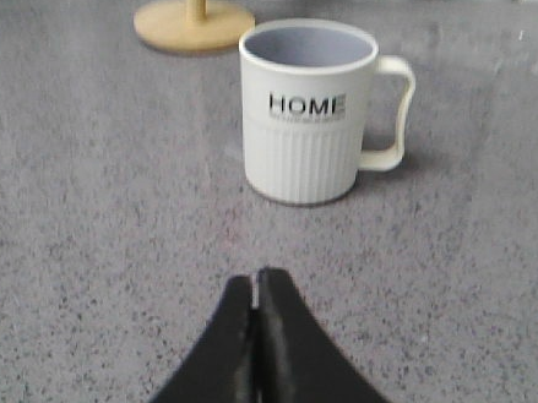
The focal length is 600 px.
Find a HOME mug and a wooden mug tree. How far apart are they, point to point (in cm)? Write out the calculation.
HOME mug: at (322, 151), depth ≈ 34.8 cm
Wooden mug tree: at (191, 25), depth ≈ 60.6 cm
Difference across the image ≈ 16.7 cm
Depth difference = 60.6 - 34.8 = 25.8 cm
Straight-line distance = sqrt(difference across the image^2 + depth difference^2) = sqrt(16.7^2 + 25.8^2) = 30.7 cm
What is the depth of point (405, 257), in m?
0.330
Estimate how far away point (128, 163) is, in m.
0.410
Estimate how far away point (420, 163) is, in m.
0.414
